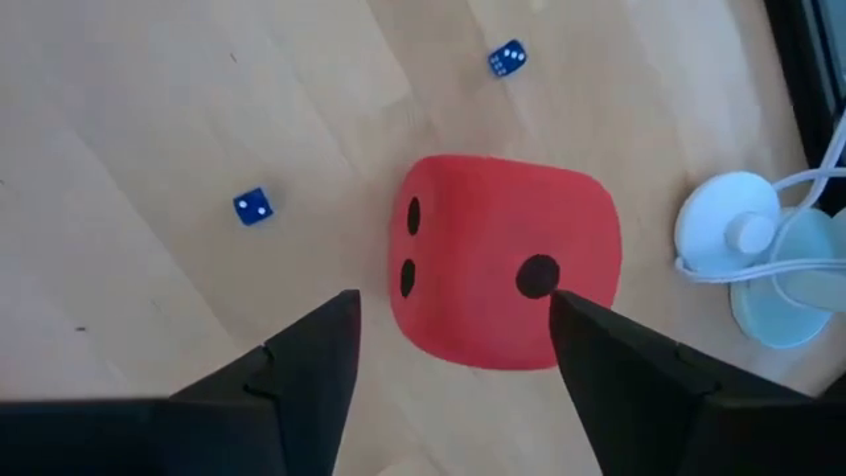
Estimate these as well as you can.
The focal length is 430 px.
**Please check if the soft red cube die located at (504, 259)'s width goes beyond 2.4 inches. Reply YES or NO.**
YES

**Could you estimate how far the soft red cube die located at (504, 259) is from the camera in inches? Just the number.**
6.2

